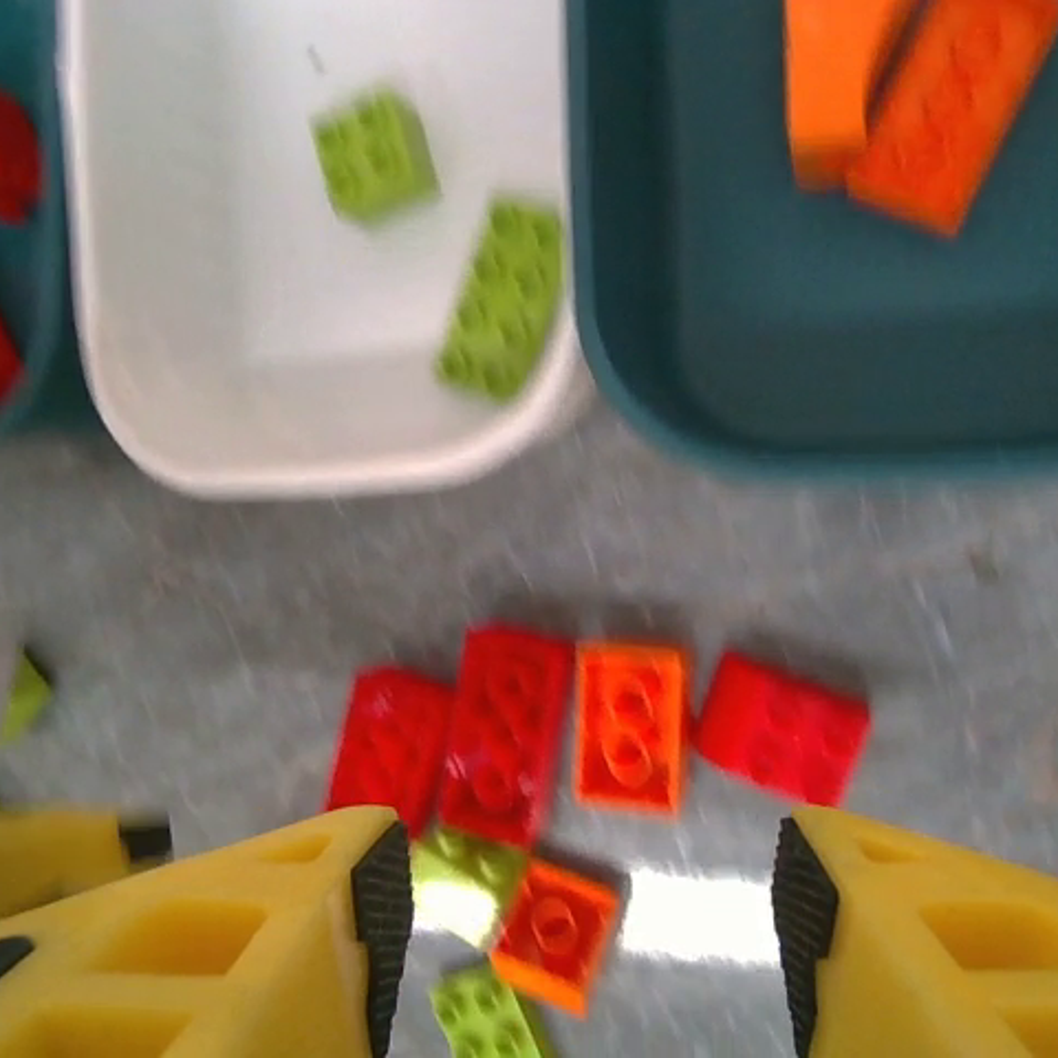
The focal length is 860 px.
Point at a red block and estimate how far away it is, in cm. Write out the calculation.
Position in the image: (772, 728)
Edges: (706, 704), (857, 760)
Apparent size = sqrt((857 - 706)^2 + (760 - 704)^2) = 161 px
True size ≈ 4.6 cm
Distance from the camera = focal length * true size / apparent size = 860 * 4.6 / 161 = 24.6 cm
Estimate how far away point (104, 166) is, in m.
0.266
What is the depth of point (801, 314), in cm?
25.7
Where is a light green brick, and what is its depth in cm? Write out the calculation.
Position in the image: (503, 318)
Edges: (478, 392), (543, 205)
Apparent size = sqrt((543 - 478)^2 + (392 - 205)^2) = 198 px
True size ≈ 6.3 cm
Distance from the camera = focal length * true size / apparent size = 860 * 6.3 / 198 = 27.4 cm
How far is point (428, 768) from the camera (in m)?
0.280
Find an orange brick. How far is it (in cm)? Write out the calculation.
Position in the image: (979, 54)
Edges: (901, 70), (1011, 126)
Apparent size = sqrt((1011 - 901)^2 + (126 - 70)^2) = 123 px
True size ≈ 3.3 cm
Distance from the camera = focal length * true size / apparent size = 860 * 3.3 / 123 = 23.1 cm
